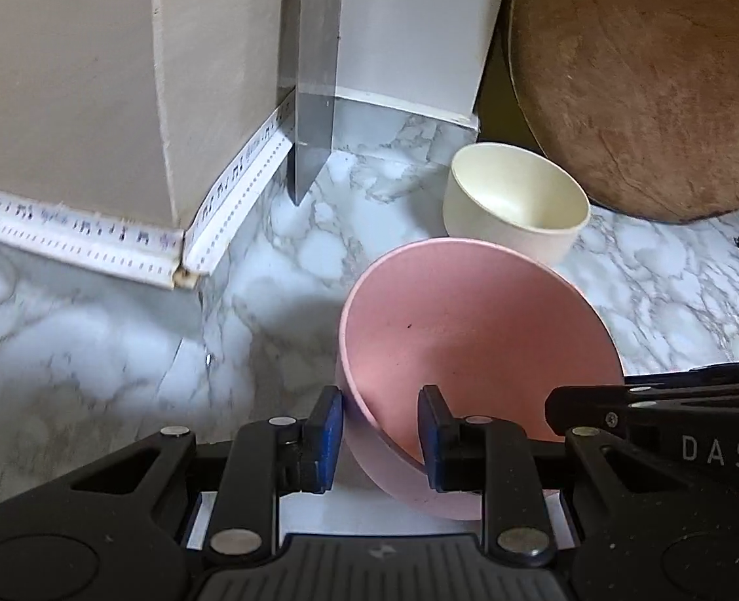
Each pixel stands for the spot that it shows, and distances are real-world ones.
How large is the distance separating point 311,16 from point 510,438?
11.86 inches

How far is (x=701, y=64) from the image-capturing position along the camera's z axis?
31.4 centimetres

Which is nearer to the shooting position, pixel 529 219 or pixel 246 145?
pixel 246 145

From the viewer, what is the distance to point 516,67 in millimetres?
352

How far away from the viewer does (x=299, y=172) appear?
368 millimetres

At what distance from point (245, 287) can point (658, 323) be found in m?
0.324

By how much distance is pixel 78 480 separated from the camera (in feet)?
0.238

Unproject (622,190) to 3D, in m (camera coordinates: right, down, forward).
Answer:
(0.249, -0.107, 0.430)

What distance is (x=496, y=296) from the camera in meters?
0.213

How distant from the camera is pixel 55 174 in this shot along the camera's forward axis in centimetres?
22.5

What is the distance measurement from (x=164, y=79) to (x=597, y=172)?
0.388 m

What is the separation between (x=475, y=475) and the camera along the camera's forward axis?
4.12 inches

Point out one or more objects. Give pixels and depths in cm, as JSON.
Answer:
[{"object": "cream bowl", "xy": [517, 201], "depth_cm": 40.9}, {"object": "cleaver", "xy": [314, 73], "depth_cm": 33.4}, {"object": "round wooden board", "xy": [681, 47], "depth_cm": 30.7}, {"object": "marble counter", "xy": [26, 329], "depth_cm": 26.7}, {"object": "pink bowl", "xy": [472, 342], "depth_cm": 22.5}]

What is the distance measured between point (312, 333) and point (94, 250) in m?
0.142

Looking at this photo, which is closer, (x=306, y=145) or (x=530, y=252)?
(x=530, y=252)

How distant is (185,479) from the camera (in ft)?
0.283

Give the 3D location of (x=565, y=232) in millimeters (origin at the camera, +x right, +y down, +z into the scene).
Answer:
(135, -46, 317)

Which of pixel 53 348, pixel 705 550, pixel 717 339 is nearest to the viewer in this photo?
pixel 705 550
